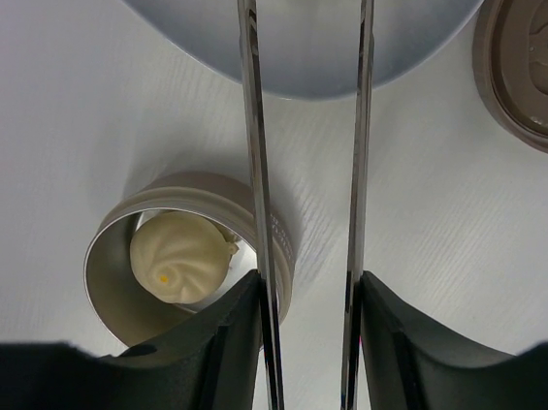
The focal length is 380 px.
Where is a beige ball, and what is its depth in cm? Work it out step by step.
Location: (179, 253)
Endpoints: (144, 223), (214, 290)
Apparent span = sqrt((214 - 144)^2 + (290 - 223)^2) = 97 px
Real span: about 5.6 cm
Distance from the camera = focal length * real span / apparent span = 380 * 5.6 / 97 = 21.9 cm
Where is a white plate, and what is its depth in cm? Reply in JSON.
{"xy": [308, 32], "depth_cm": 18.5}
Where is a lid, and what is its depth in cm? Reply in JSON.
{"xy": [546, 61], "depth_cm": 19.2}
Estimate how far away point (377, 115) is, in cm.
21.2
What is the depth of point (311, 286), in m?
0.26
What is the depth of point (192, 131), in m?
0.22
